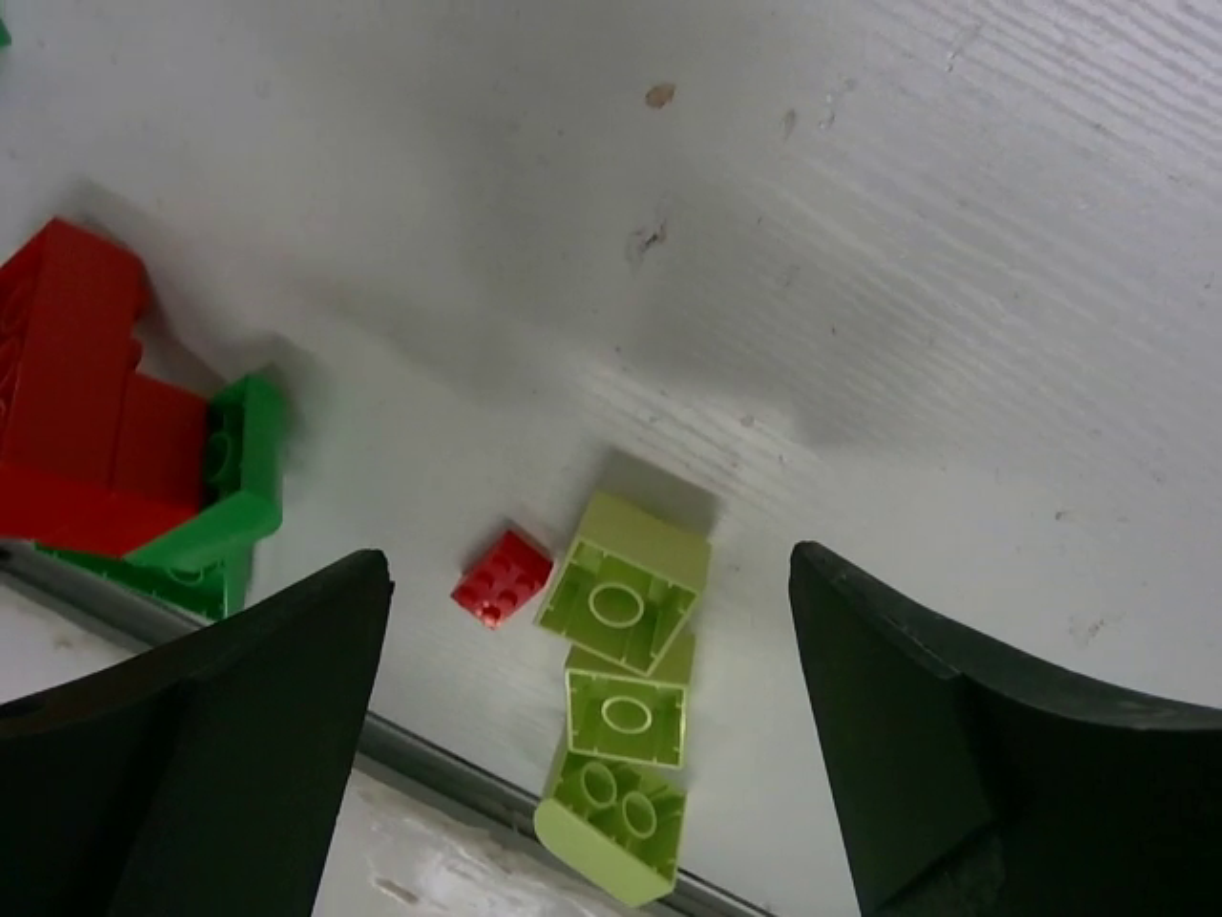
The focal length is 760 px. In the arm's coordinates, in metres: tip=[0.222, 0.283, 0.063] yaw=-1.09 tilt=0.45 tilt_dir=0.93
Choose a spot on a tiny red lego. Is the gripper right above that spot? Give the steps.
Tiny red lego: at (501, 579)
Where the gripper would land: (627, 470)
Error right in the image ~ -0.033 m
Error up in the image ~ -0.033 m
Image right, in the arm's axes = (cos(yaw), sin(yaw)) = (cos(-1.09), sin(-1.09)) = (0.462, -0.887)
Image up, in the arm's axes = (-sin(yaw), cos(yaw)) = (0.887, 0.462)
Move = error right * image right + error up * image up = -0.033 * (0.462, -0.887) + (-0.033) * (0.887, 0.462) = (-0.045, 0.014) m
Target = tip + move = (0.222, 0.283) + (-0.045, 0.014) = (0.177, 0.297) m
Length of the move = sqrt((-0.045)**2 + 0.014**2) = 0.047 m
Lined up (within 0.02 m)? 0.047 >= 0.02, so no
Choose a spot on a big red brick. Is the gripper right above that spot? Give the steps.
Big red brick: at (77, 402)
Where the gripper would land: (627, 470)
Error right in the image ~ -0.108 m
Error up in the image ~ 0.027 m
Image right, in the arm's axes = (cos(yaw), sin(yaw)) = (cos(-1.09), sin(-1.09)) = (0.462, -0.887)
Image up, in the arm's axes = (-sin(yaw), cos(yaw)) = (0.887, 0.462)
Move = error right * image right + error up * image up = -0.108 * (0.462, -0.887) + 0.027 * (0.887, 0.462) = (-0.026, 0.108) m
Target = tip + move = (0.222, 0.283) + (-0.026, 0.108) = (0.196, 0.391) m
Length of the move = sqrt((-0.026)**2 + 0.108**2) = 0.111 m
Lined up (within 0.02 m)? 0.111 >= 0.02, so no
